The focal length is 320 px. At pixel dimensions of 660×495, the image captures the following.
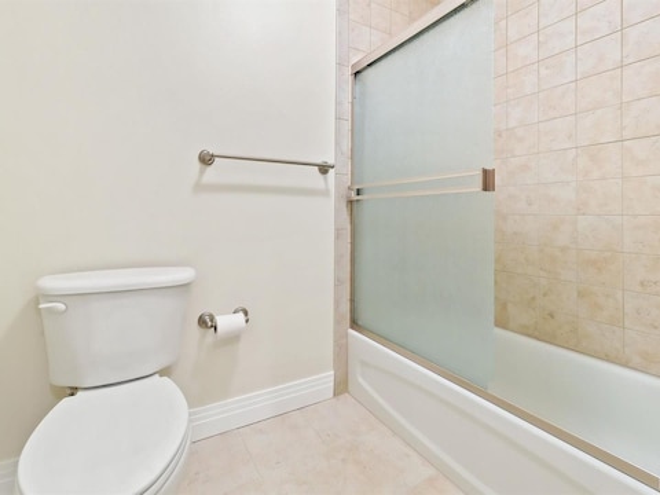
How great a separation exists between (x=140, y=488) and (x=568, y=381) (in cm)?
163

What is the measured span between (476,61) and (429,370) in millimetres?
1050

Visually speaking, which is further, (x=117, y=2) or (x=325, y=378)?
(x=325, y=378)

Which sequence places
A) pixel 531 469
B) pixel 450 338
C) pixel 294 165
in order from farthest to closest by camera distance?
pixel 294 165 → pixel 450 338 → pixel 531 469

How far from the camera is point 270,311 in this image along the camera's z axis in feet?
4.52

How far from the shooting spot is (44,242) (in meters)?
0.94

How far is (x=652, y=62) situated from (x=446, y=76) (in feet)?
2.53

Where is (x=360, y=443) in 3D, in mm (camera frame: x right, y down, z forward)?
(114, 770, 1274)

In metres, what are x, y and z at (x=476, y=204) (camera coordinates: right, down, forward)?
(0.45, -0.14, 1.04)

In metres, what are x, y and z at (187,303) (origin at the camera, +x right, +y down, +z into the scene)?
(-0.53, 0.21, 1.15)

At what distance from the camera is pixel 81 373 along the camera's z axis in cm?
88

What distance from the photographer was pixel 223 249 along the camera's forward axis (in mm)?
1251

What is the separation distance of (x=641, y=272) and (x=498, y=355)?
0.68 m

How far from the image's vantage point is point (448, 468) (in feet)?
3.64

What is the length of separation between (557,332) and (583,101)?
1.02 meters

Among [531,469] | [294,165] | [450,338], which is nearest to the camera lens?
[531,469]

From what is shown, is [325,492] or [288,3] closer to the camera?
[325,492]

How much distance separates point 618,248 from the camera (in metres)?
1.38

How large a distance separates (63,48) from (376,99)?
117cm

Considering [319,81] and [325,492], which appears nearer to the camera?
[325,492]

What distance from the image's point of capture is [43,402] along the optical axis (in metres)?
0.97

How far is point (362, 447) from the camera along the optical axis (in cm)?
125

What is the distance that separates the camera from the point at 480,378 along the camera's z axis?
3.48ft
